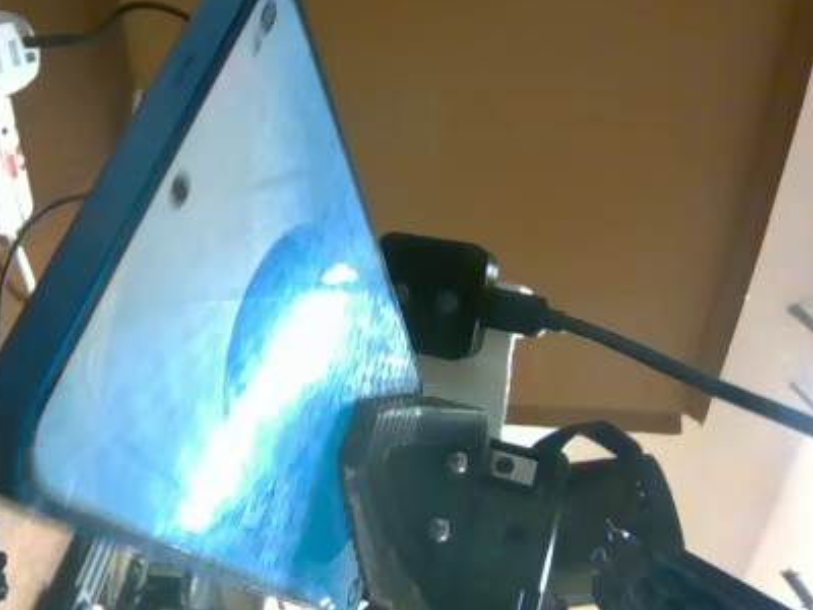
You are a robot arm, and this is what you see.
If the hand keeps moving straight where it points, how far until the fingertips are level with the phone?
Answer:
0.5 centimetres.
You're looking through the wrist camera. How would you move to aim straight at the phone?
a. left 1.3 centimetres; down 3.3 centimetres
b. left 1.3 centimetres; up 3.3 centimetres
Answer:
b
